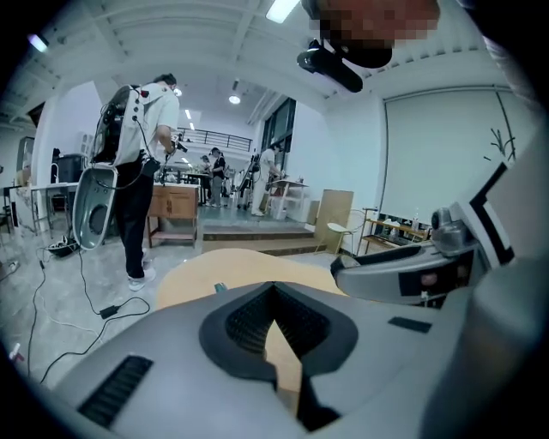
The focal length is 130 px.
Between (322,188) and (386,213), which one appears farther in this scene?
(322,188)

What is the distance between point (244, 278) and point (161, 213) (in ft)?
4.504

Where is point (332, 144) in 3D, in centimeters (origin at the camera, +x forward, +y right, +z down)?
(206.8, 108.9, -137.5)

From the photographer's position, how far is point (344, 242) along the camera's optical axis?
1.890m

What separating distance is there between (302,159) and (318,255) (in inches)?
87.26

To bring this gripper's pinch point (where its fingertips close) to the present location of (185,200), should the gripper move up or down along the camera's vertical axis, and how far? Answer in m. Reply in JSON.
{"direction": "up", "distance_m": 0.264}

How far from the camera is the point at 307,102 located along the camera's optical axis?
6.343 feet

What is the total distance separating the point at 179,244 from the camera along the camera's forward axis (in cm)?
144.1

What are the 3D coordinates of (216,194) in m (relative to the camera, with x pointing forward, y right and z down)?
(2.988, -1.370, -0.613)

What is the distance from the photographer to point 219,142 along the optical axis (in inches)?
202.85

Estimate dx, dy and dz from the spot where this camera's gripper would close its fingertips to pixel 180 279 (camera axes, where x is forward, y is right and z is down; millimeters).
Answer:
(249, -317, 147)

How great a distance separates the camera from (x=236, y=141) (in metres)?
5.321

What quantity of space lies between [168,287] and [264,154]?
2.515m

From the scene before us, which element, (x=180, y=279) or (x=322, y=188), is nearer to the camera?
(x=180, y=279)

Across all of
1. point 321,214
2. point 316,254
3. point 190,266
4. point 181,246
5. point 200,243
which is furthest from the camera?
point 321,214

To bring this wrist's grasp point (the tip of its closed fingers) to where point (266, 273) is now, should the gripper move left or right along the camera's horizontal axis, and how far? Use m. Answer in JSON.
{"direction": "left", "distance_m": 0.034}

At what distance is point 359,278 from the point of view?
100mm

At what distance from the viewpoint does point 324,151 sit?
7.358ft

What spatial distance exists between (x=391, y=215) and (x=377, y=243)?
0.565 meters

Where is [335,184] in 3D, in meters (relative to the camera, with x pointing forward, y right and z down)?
(2.053, 1.073, -0.591)

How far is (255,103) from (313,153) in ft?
15.498

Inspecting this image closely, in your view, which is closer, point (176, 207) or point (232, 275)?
point (232, 275)

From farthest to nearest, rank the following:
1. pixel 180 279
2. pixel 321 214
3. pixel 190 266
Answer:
pixel 321 214
pixel 190 266
pixel 180 279

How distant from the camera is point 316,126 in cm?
238.4

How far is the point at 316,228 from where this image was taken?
91.07 inches

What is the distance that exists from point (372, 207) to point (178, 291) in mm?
2038

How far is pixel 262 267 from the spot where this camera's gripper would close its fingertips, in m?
0.446
